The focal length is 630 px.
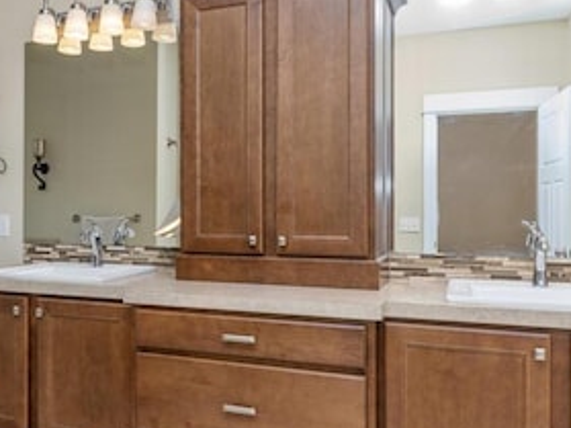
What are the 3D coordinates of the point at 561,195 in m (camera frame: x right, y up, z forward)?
(0.95, 0.07, 2.35)

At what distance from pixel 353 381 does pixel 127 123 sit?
1.54 m

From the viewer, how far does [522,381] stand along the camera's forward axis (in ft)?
6.01

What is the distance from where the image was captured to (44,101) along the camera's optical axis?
2.92 m

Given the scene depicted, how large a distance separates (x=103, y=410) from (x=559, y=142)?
188cm

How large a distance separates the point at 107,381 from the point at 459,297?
1.23 m

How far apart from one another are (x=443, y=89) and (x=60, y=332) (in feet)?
5.58

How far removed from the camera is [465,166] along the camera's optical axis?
2420 mm

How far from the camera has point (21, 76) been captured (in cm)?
298

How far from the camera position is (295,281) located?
224 centimetres

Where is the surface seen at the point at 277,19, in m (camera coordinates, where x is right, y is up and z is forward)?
(-0.04, 0.70, 2.25)

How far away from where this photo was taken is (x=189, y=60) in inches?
92.4

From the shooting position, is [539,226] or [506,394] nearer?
[506,394]

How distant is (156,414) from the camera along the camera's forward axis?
2063 mm

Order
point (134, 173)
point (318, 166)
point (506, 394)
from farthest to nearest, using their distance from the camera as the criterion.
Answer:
point (134, 173)
point (318, 166)
point (506, 394)

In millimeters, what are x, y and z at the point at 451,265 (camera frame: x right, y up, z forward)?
(595, -187, 2429)

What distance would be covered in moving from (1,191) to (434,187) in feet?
6.82

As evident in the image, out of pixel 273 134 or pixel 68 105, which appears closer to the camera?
pixel 273 134

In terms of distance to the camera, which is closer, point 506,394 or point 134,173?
point 506,394

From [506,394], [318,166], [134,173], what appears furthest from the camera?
[134,173]

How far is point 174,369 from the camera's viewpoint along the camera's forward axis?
80.4 inches

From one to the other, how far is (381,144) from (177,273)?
901mm

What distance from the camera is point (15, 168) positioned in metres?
2.98
